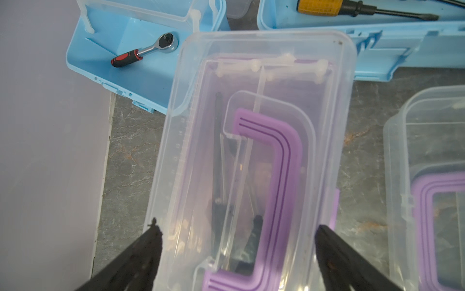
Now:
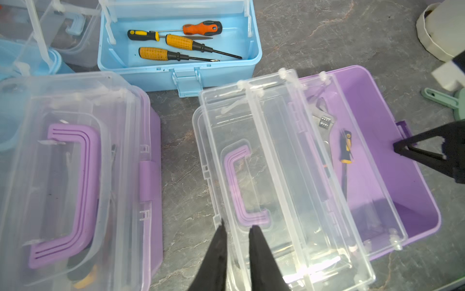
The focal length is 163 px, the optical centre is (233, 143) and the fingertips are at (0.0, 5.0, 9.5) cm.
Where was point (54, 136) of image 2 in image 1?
[241, 129]
